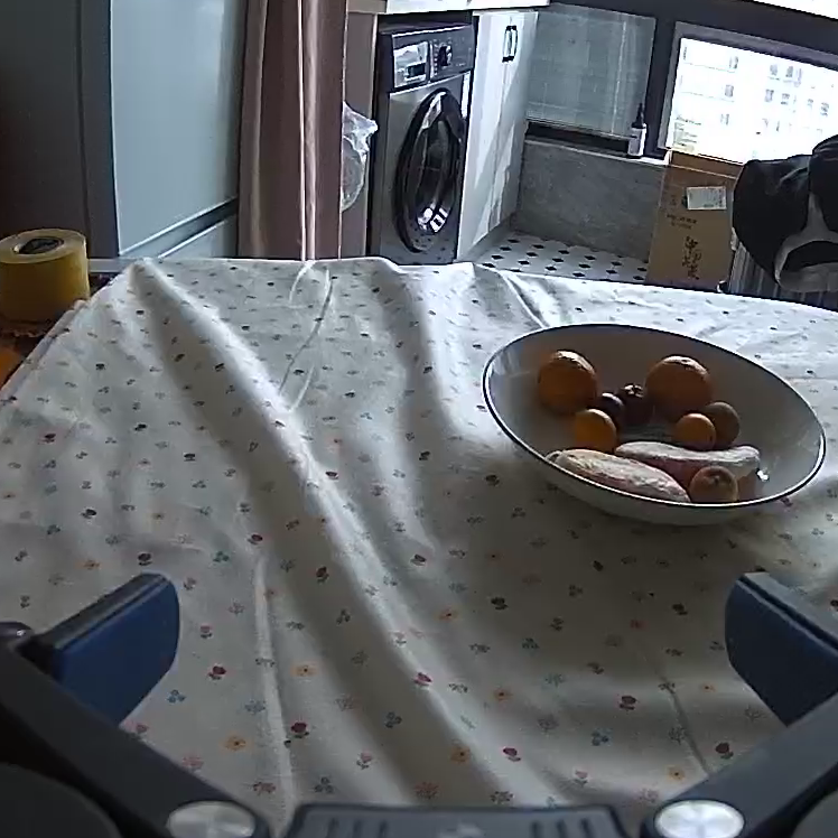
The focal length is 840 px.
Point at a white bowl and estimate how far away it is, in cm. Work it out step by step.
Location: (779, 426)
Edge pixels: (484, 390), (821, 462)
Span in the image = sqrt((821 - 484)^2 + (462 - 390)^2) = 345 px
Actual span: about 20.5 cm
Distance from the camera = focal length * actual span / span in the image = 840 * 20.5 / 345 = 49.9 cm
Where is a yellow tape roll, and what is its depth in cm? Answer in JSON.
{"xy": [38, 269], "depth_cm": 58.4}
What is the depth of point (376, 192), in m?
1.916
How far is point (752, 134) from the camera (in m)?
2.915
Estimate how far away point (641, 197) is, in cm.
295.0
